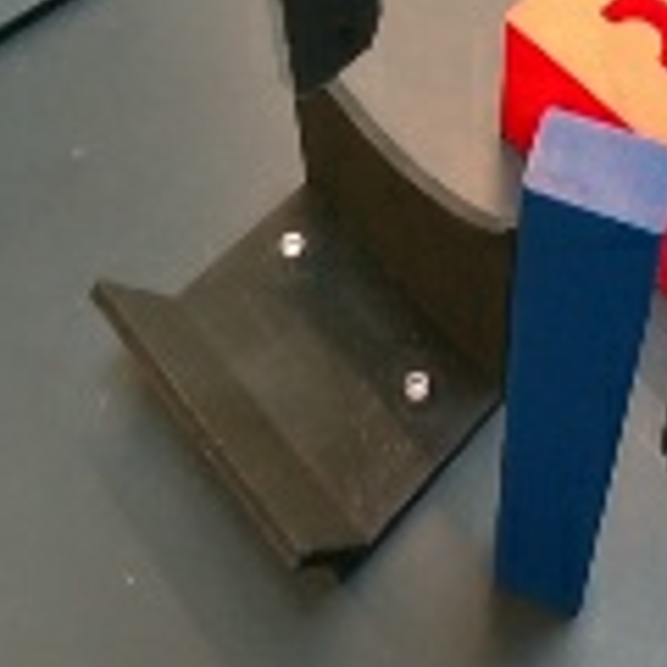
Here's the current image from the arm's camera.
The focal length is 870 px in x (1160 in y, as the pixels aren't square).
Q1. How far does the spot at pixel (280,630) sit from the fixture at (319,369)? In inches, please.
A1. Estimated: 3.1 inches.

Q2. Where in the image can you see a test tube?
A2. I can't answer that: there isn't a test tube in the photo.

